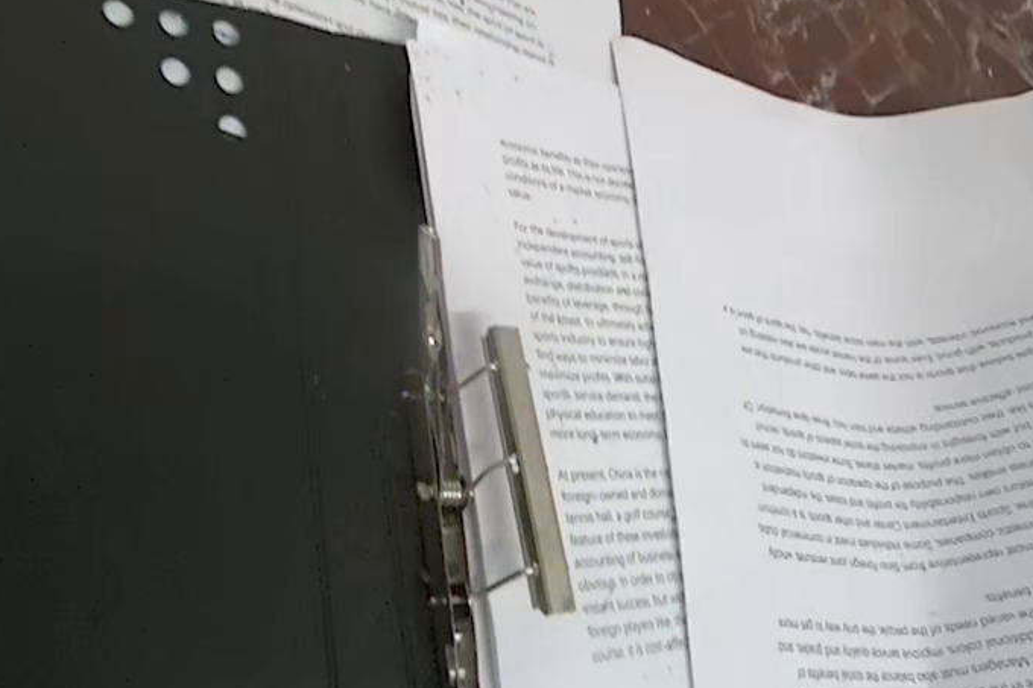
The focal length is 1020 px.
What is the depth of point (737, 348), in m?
0.348
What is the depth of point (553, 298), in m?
0.315
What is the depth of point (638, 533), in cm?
29.4
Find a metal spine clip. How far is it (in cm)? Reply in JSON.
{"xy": [454, 480], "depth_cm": 26.1}
